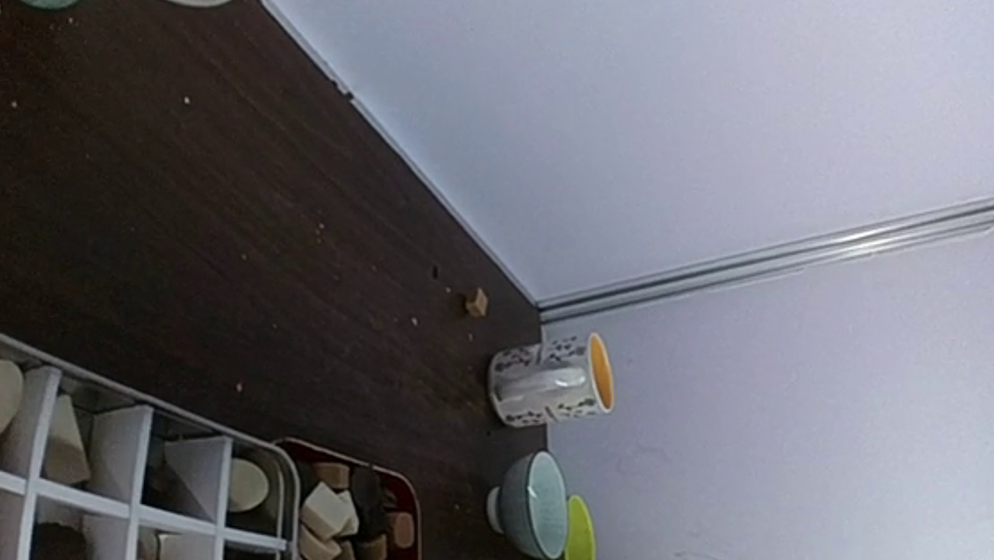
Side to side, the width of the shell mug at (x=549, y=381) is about 3.3 in.
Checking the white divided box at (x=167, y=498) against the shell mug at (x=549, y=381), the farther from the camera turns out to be the shell mug.
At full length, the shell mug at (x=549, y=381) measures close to 5.3 in.
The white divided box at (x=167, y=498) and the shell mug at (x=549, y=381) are 16.7 in apart.
